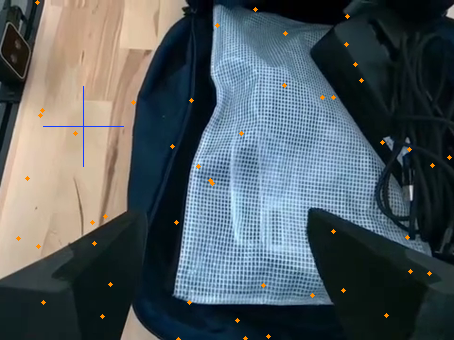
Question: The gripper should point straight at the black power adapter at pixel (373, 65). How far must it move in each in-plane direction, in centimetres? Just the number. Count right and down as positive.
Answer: 13.9, -4.8

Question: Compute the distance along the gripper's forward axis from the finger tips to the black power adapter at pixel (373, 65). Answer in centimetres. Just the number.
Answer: 18.7

